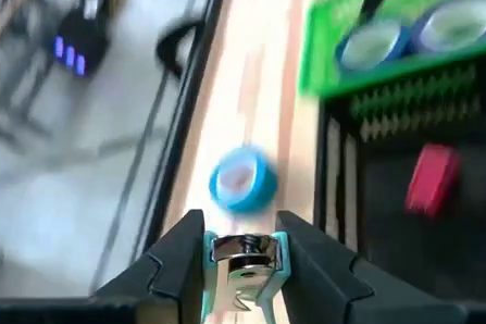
the red stapler at (433, 178) side relative to gripper (left/right): Right.
the red stapler at (433, 178) distance along gripper axis: 0.11 m.
finger-to-small metal stapler remover at (245, 259) gap: 0.02 m.
